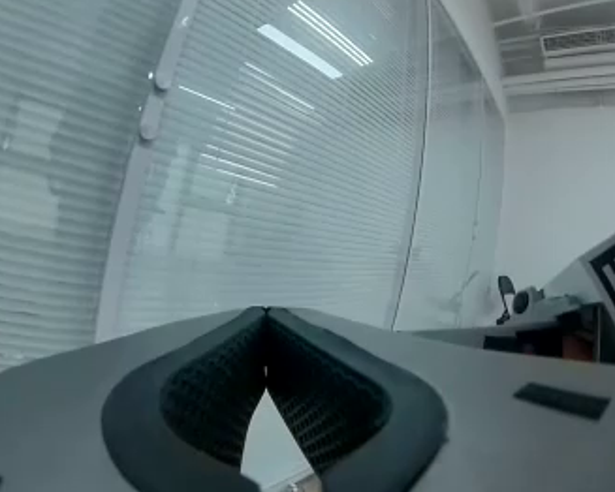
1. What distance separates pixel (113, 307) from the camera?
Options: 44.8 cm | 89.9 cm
44.8 cm
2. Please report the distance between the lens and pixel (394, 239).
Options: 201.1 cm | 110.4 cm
110.4 cm
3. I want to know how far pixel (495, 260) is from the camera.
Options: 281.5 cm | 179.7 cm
281.5 cm
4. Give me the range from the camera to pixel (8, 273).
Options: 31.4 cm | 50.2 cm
31.4 cm
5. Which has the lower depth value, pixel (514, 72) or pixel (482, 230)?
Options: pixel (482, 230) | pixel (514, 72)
pixel (482, 230)
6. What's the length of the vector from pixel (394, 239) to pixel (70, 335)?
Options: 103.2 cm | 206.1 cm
103.2 cm
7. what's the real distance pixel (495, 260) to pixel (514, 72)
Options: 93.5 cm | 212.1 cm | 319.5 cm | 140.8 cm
212.1 cm
